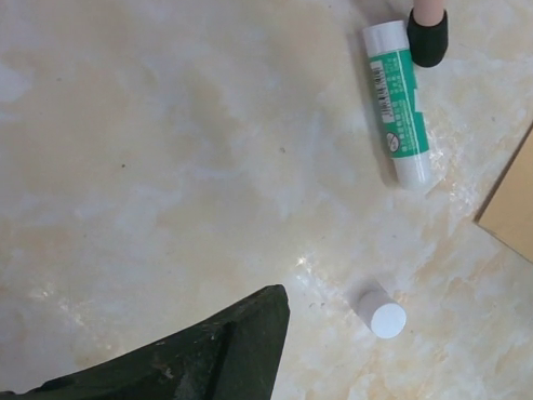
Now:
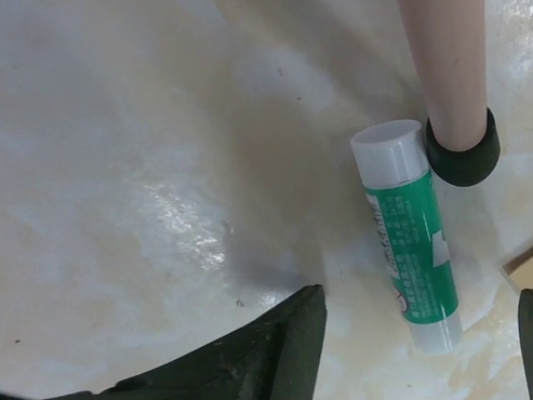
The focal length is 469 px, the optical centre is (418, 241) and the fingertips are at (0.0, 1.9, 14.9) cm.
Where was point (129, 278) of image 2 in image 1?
[209, 119]
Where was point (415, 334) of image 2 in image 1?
[401, 171]
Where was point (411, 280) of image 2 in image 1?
[402, 119]
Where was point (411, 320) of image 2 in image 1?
[400, 156]
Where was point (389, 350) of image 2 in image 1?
[381, 202]
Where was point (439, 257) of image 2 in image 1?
[418, 106]
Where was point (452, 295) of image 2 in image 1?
[426, 138]
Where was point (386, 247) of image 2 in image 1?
[385, 98]
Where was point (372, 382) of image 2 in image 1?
[368, 230]
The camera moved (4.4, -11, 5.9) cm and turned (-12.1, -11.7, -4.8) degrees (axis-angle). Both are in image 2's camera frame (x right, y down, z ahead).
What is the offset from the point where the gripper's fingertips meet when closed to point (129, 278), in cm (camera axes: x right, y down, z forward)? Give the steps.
Match in image 1: (209, 119)
Lens distortion: small
Without the rotation = (209, 119) rotated by (12.1, 11.7, 4.8) degrees = (319, 4)
Shift in y = 4 - 278 = -274 px
Pixels from centre = 4 - 241 = -237 px
Depth = (focal length * move down - pixels from centre * move ahead) / shift = (469 * (-11) - (-237) * 5.9) / (-274) = (-5159 - (-1398.3)) / (-274) = -3760.7 / (-274) = 13.7 cm
Right of the camera ≈ -8.6 cm
Down from the camera ≈ 1.1 cm
From the fingertips = (right, down, depth) - fingertips = (-8.6, 1.1, 13.7) - (0.0, 1.9, 14.9) = (-8.6, -0.8, -1.2) cm
If I closed now, would that point be between the fingertips? no
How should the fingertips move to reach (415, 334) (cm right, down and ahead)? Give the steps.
Match in image 1: (401, 171)
Lens distortion: small
Without the rotation = (401, 171) rotated by (12.1, 11.7, 4.8) degrees = (510, 66)
Shift in y = 66 - 334 = -268 px
Pixels from centre = 66 - 241 = -175 px
Depth = (focal length * move down - pixels from centre * move ahead) / shift = (469 * (-11) - (-175) * 5.9) / (-268) = (-5159 - (-1032.5)) / (-268) = -4126.5 / (-268) = 15.4 cm
Right of the camera = (x - centre x) * depth / focal length = (415 - 418) * 15.4 / 469 = -0.1 cm
Down from the camera = (y - centre y) * depth / focal length = (334 - 241) * 15.4 / 469 = 3.1 cm
From the fingertips = (right, down, depth) - fingertips = (-0.1, 3.1, 15.4) - (0.0, 1.9, 14.9) = (-0.1, 1.2, 0.5) cm
If I closed now, would that point be between the fingertips? maybe
